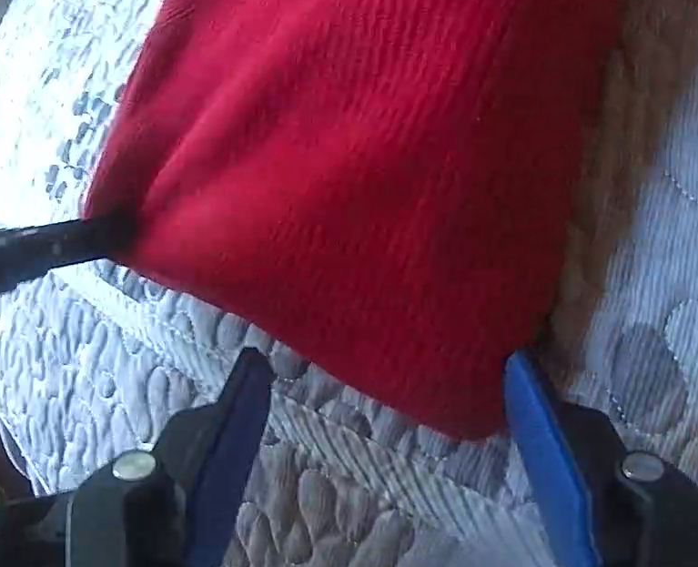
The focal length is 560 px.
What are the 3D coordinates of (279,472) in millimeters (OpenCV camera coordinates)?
(-27, 73, 207)

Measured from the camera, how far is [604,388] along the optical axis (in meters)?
0.144

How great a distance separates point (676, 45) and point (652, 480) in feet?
0.459

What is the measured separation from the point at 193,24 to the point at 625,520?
10.12 inches

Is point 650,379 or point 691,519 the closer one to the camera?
point 691,519

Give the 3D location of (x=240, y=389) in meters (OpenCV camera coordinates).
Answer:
(-0.022, 0.021, 0.109)

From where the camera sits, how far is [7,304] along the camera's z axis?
0.388 metres

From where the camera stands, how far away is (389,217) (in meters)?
0.154

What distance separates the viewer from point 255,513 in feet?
0.691

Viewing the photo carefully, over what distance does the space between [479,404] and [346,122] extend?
0.091m

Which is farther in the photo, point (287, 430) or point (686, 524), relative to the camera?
point (287, 430)

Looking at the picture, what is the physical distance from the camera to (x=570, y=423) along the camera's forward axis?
92mm

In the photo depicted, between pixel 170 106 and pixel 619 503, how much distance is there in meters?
0.226

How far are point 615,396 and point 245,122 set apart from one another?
0.150 m

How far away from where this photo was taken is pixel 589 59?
0.147m

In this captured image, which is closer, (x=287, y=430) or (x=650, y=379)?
(x=650, y=379)

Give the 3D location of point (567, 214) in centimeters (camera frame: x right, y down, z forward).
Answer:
(6.4, -2.0, 15.6)

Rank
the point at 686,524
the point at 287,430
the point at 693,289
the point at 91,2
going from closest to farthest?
the point at 686,524 → the point at 693,289 → the point at 287,430 → the point at 91,2

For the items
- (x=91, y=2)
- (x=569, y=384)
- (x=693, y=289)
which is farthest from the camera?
(x=91, y=2)

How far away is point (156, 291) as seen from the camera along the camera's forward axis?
277 millimetres

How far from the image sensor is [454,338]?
15.1 centimetres

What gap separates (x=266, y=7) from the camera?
0.208m

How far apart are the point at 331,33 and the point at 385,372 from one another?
0.350 ft
